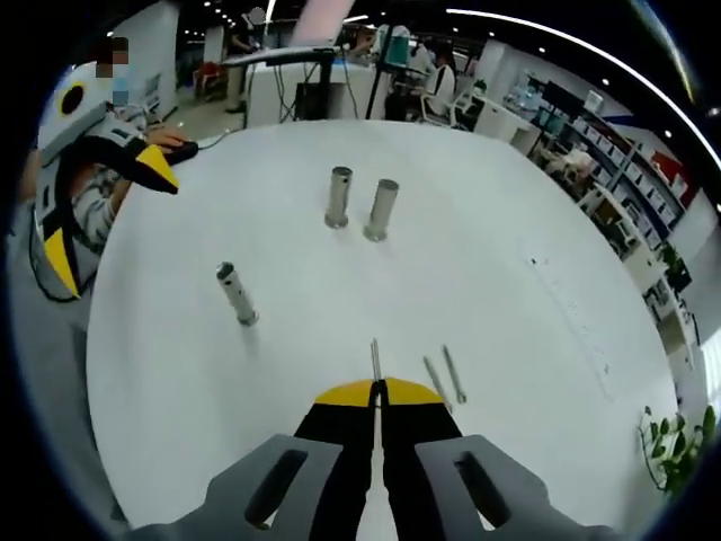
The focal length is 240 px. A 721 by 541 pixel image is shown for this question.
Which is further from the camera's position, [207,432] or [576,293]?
[576,293]

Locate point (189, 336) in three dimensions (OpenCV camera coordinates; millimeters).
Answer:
(-151, 50, 151)

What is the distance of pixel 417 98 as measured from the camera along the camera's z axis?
5.493ft

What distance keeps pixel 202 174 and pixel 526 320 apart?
1.591ft

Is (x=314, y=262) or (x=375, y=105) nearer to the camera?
(x=314, y=262)

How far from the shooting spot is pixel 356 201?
0.944ft

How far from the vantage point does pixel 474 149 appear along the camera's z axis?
21.47 inches

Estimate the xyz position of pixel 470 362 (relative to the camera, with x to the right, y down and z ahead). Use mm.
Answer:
(87, 77, 191)

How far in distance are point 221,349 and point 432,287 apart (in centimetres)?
19.8

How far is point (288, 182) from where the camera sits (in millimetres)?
288

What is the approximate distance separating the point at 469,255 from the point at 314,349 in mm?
205

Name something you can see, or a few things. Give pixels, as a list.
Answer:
- thin cotter pin [374,358]

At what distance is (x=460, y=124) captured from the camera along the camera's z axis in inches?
110.44

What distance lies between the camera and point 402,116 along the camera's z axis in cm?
186.1

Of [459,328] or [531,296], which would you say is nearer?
[459,328]

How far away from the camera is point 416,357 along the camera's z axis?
18.5cm

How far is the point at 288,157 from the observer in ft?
1.077

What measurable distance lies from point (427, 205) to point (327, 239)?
0.154m
